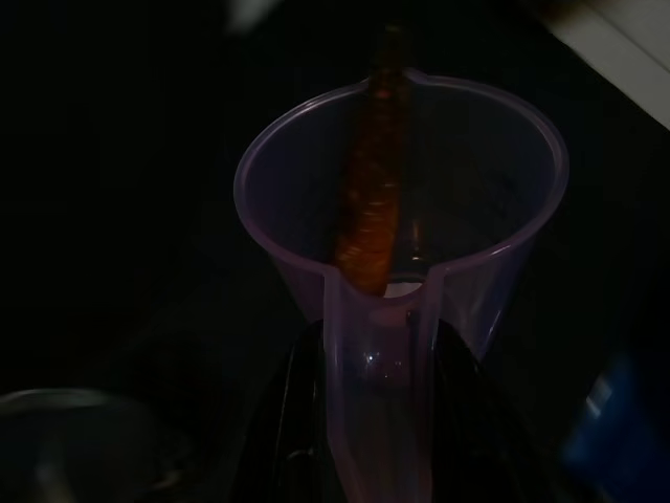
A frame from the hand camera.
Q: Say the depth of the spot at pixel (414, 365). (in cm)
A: 9.2 centimeters.
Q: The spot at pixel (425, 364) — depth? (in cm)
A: 8.7 centimeters.
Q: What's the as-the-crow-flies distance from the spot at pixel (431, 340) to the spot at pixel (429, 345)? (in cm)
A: 0.1 centimeters.
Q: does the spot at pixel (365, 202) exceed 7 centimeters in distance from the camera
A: Yes.
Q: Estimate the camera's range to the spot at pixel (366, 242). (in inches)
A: 4.8 inches.
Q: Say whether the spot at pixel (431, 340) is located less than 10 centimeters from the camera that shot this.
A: Yes.
